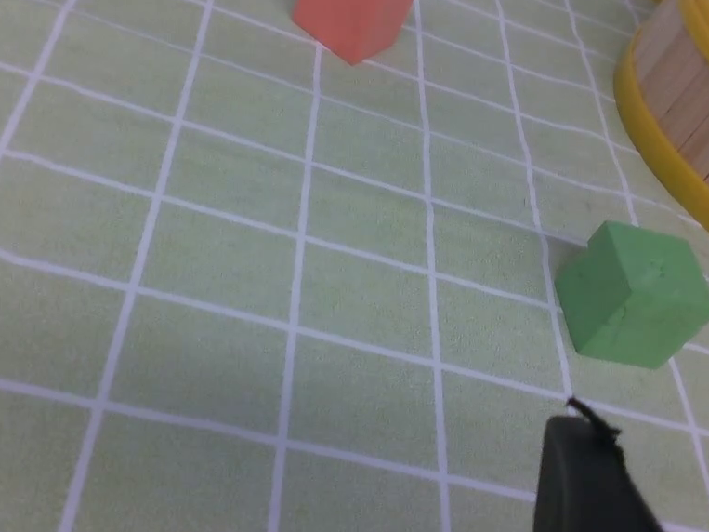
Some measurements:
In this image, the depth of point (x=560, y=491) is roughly 9.3cm.
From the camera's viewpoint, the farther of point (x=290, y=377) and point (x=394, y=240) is point (x=394, y=240).
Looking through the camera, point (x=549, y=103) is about 40.0cm away.
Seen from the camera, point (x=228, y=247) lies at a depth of 26.3cm.
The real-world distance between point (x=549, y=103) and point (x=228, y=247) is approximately 20.4cm.
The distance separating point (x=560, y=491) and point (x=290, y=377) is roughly 15.2cm.
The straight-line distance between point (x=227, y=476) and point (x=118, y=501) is 2.8cm.
